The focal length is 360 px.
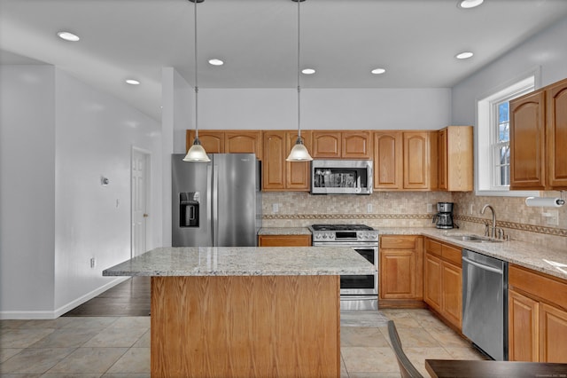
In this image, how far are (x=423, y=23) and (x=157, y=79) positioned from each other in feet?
10.1

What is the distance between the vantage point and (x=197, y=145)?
9.05 feet

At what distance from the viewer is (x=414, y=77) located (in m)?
4.39

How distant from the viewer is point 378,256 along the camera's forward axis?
423 centimetres

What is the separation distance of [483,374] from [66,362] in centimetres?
310

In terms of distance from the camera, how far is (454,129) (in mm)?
4207

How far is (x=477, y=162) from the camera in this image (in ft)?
13.5

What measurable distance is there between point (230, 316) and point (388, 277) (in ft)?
8.34

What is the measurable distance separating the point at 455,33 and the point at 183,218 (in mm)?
3172

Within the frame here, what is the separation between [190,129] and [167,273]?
3.00m

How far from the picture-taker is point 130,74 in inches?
169

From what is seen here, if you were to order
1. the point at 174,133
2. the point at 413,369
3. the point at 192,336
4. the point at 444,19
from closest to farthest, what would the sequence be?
the point at 413,369
the point at 192,336
the point at 444,19
the point at 174,133

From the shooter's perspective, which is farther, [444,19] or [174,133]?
[174,133]

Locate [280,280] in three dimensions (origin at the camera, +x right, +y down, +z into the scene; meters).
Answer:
(-0.02, 0.57, 2.24)

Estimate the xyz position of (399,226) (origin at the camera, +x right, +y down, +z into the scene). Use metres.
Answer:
(1.52, 0.50, 4.80)

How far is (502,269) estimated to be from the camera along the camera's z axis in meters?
2.62

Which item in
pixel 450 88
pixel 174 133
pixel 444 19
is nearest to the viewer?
pixel 444 19

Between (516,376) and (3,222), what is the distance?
15.4ft

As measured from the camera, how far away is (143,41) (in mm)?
3352

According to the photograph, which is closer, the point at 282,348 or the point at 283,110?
the point at 282,348

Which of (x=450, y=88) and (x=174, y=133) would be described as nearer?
(x=174, y=133)

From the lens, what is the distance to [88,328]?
365 centimetres

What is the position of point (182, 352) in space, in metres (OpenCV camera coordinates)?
(-0.61, 1.00, 2.22)
